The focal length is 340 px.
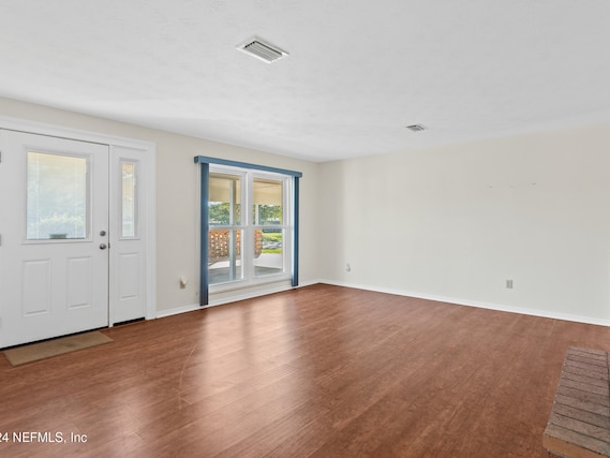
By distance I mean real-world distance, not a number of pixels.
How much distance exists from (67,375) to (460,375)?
3.14 m

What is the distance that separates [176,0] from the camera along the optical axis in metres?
1.86

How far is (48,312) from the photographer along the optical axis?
142 inches

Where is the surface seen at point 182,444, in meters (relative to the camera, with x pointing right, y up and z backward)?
(-0.67, -1.18, -1.86)

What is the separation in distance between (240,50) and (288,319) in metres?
3.07

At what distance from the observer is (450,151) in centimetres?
515

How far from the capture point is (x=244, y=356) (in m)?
3.09

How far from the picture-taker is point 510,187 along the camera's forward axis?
459 centimetres

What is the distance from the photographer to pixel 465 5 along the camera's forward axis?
1866 millimetres

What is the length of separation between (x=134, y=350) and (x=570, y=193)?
17.3 feet

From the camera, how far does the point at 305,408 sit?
7.27 ft

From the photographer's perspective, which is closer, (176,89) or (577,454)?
(577,454)

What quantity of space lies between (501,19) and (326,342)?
9.70 feet

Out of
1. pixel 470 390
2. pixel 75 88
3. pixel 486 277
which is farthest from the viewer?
pixel 486 277

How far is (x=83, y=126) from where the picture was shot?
384cm

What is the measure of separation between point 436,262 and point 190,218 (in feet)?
12.4

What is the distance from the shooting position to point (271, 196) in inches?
243

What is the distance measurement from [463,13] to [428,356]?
267 cm

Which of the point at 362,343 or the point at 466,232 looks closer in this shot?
the point at 362,343

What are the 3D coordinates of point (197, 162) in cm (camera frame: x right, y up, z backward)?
(-152, 94, -484)

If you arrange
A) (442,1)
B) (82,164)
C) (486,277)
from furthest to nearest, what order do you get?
(486,277) > (82,164) > (442,1)

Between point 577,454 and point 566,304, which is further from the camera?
point 566,304

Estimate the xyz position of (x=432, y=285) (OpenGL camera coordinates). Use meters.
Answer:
(2.03, -0.91, -5.33)
